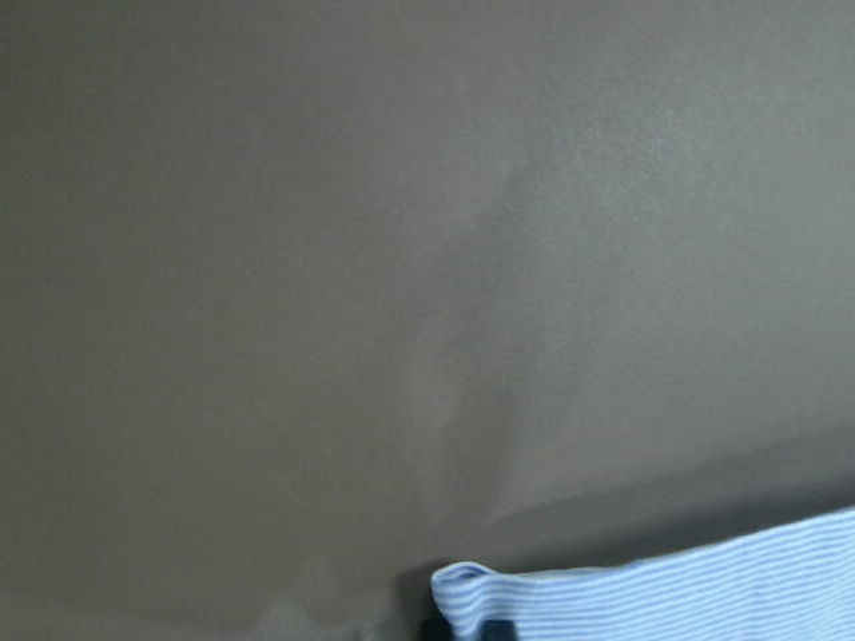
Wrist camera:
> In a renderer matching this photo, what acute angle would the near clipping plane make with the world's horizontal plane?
~25°
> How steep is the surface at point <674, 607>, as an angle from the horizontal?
~5°
